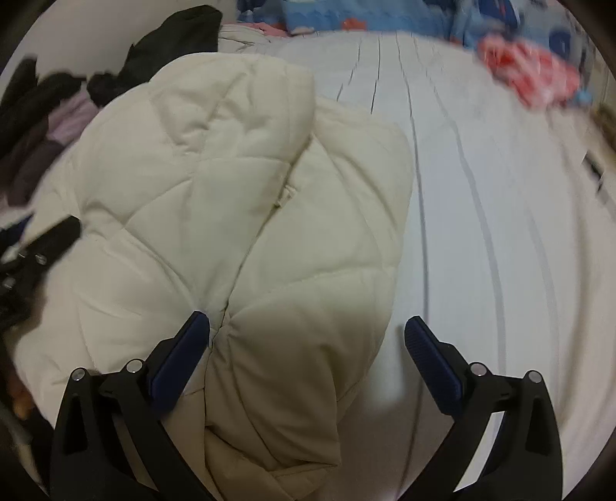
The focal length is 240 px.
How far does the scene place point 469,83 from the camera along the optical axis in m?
0.347

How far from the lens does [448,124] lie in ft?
0.785

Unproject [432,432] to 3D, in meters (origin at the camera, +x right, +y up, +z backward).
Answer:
(0.073, -0.105, -0.095)

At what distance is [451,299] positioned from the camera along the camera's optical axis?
0.135 meters

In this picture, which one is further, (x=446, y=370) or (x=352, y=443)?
(x=352, y=443)

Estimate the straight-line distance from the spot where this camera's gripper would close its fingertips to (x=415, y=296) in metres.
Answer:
0.070

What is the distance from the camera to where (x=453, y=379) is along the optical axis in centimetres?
6.3

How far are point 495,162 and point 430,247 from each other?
16.6 cm

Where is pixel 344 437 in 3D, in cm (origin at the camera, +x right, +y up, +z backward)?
(2.1, -10.5, -10.4)

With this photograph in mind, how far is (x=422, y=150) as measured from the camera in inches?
8.70

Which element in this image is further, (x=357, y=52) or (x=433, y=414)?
(x=357, y=52)

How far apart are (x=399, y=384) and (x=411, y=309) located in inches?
1.86

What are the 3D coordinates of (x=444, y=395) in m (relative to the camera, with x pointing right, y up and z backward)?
(0.050, -0.053, -0.066)

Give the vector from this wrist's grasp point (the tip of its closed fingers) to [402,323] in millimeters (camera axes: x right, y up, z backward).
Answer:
(57, -7, -5)

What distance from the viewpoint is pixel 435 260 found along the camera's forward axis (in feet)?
0.498

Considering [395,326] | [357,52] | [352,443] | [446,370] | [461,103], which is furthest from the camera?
[357,52]

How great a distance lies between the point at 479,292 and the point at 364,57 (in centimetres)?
63.8

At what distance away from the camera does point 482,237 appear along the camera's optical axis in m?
0.155

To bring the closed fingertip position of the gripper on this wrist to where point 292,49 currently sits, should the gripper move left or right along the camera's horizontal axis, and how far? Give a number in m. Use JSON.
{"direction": "left", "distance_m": 0.051}

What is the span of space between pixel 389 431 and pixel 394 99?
0.401 metres

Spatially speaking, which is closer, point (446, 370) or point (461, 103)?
point (446, 370)

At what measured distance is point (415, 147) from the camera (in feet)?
0.735

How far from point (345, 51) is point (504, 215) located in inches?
25.08

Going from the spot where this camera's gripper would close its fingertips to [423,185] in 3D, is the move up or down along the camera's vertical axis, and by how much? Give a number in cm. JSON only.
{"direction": "up", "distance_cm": 9.8}

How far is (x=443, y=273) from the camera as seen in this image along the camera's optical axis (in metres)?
0.146

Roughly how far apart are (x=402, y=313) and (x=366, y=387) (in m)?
0.051

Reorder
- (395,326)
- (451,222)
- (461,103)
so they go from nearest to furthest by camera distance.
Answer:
(395,326), (451,222), (461,103)
